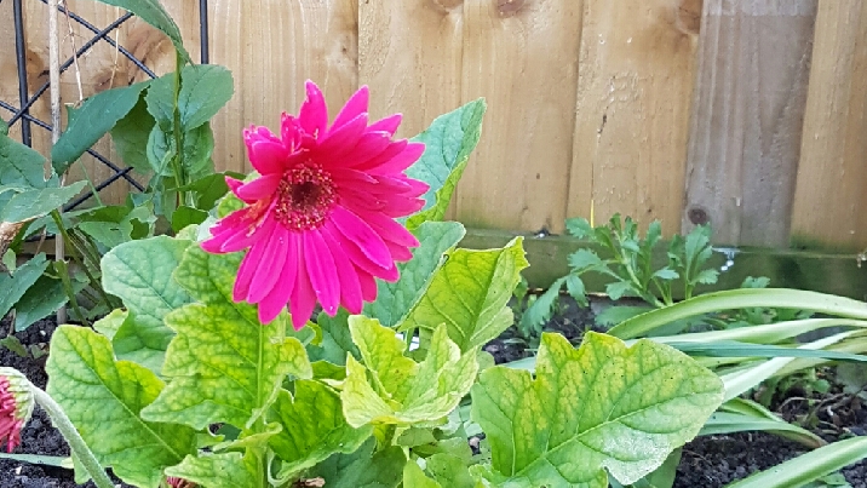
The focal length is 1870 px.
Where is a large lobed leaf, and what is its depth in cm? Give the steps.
Pixel: (589, 417)
Opposite edges: (492, 446), (719, 380)
Span in the image = √((719 − 492)² + (446 − 380)²) = 236 px
Real span ≈ 8.4 cm
Distance = focal length × real span / span in the image = 1870 × 8.4 / 236 = 66.6 cm
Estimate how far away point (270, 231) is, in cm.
59.9
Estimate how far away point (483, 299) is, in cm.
72.0
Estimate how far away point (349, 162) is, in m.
0.60
